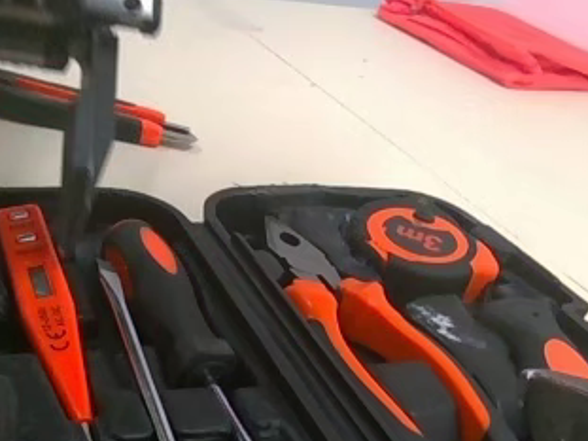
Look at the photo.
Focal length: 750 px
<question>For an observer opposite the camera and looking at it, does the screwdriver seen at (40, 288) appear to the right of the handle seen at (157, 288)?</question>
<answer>yes</answer>
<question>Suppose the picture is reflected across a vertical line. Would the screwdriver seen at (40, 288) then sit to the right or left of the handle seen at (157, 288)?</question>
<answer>right</answer>
